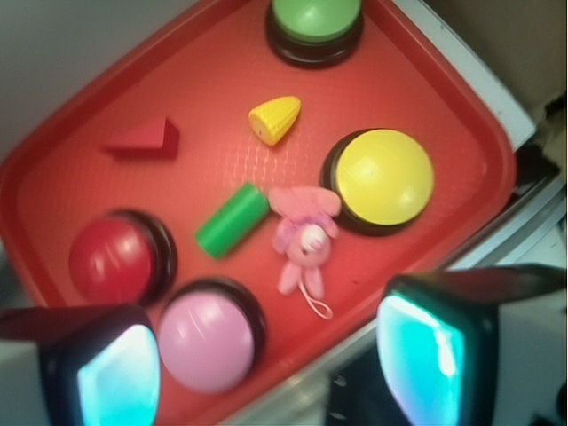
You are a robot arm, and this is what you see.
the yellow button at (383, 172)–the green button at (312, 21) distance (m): 0.134
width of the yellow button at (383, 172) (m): 0.075
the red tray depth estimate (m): 0.268
